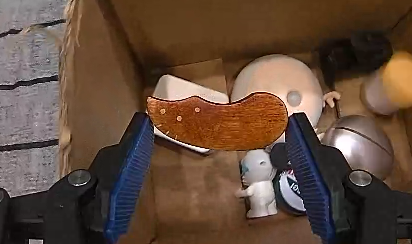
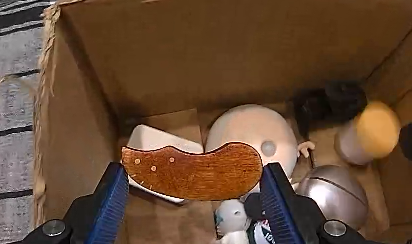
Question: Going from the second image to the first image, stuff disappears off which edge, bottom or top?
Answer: top

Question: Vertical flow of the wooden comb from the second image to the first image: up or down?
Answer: up

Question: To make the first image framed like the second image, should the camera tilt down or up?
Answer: up

